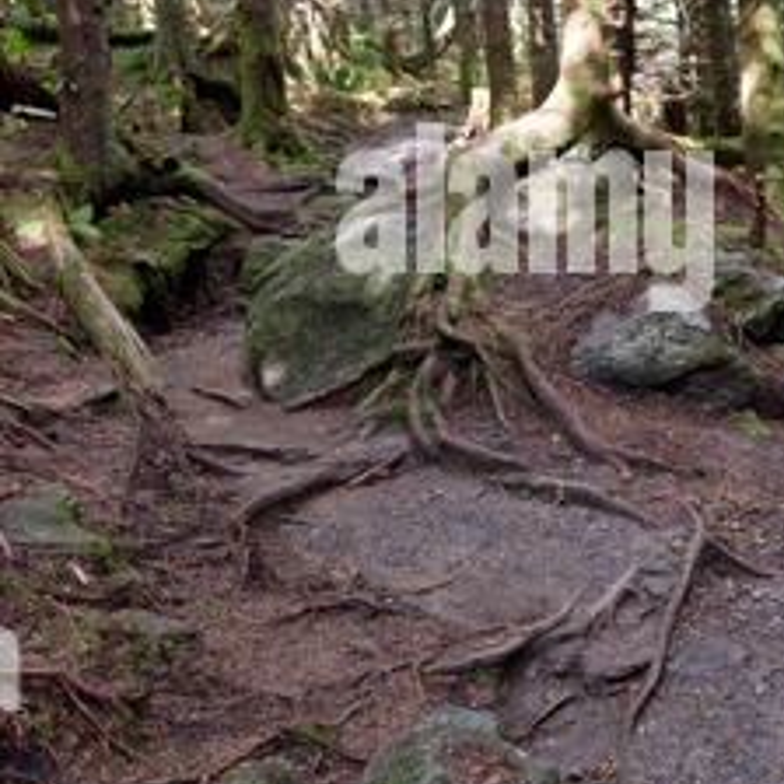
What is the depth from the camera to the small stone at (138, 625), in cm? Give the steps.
Opposite edges: (96, 618), (197, 634)
Actual size across the view ≈ 37.3 cm
Apparent size = √((197 - 96)² + (634 - 618)²) = 102 px
Focal length ≈ 1030 px
Depth = focal length · actual size / apparent size = 1030 · 37.3 / 102 = 376.7 cm
